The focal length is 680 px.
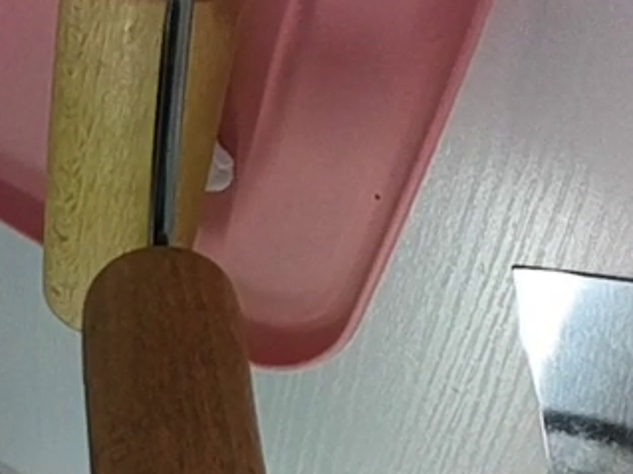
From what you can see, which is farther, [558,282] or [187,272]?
[558,282]

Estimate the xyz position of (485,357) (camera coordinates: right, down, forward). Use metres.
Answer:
(0.049, 0.034, 0.191)

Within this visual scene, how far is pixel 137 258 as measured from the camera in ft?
0.386

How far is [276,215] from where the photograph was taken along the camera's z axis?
0.200 meters

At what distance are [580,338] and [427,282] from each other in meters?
0.046

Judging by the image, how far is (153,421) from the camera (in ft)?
0.299

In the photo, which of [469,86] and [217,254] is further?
[217,254]

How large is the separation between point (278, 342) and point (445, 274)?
59mm

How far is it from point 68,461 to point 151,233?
207 millimetres

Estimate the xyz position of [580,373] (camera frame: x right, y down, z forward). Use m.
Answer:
(0.075, 0.037, 0.181)

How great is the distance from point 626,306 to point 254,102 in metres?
0.114

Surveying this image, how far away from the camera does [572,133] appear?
0.158 meters

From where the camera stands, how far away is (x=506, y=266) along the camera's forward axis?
0.178 metres

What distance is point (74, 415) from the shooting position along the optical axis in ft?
0.928

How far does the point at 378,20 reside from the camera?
0.543 ft

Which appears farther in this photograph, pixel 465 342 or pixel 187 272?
pixel 465 342

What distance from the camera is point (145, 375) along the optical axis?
98 mm
